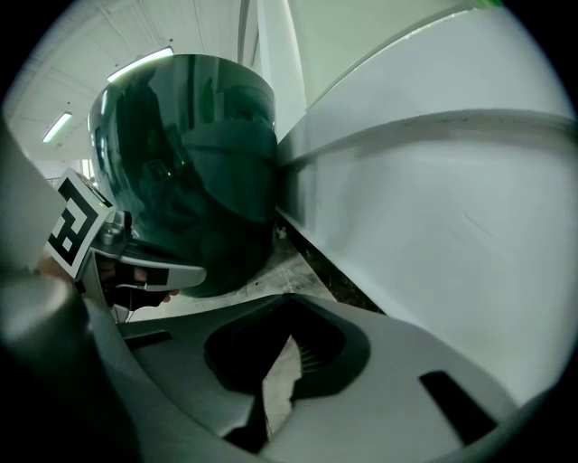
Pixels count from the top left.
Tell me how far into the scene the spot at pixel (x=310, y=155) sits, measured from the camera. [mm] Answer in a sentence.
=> The camera is 319 mm from the spot at pixel (x=310, y=155).
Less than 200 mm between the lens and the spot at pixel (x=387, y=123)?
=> yep
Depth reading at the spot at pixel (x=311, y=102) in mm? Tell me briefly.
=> 491 mm from the camera.
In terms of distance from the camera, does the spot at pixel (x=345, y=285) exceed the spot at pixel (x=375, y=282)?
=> yep
